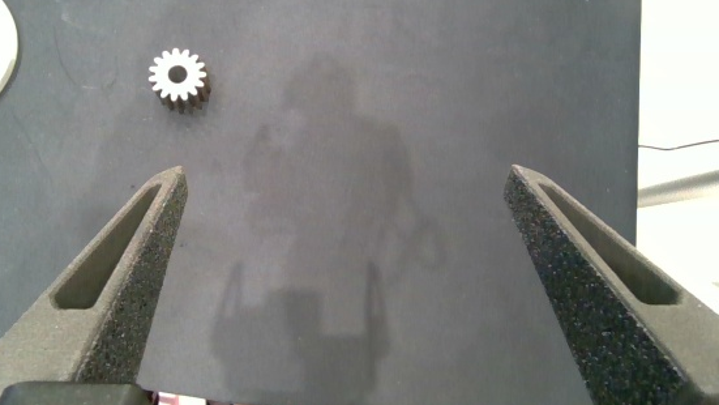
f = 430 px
The estimated width of the gear seen at [178, 79] is 4.1 centimeters.
By my estimate, the gear seen at [178, 79] is 32.7 centimeters from the camera.
